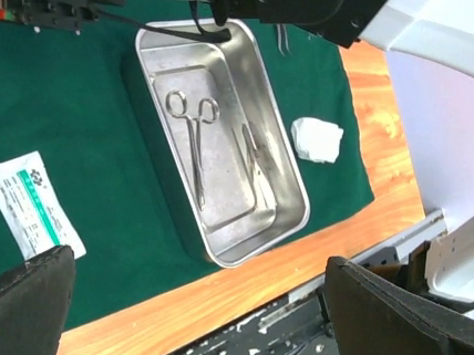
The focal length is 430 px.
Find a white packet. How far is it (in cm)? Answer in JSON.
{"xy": [19, 184], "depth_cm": 33.7}
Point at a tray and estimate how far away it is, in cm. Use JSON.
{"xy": [255, 206], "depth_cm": 49.7}
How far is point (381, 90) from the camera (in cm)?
72.5
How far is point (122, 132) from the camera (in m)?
0.403
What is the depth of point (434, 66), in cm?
74.3
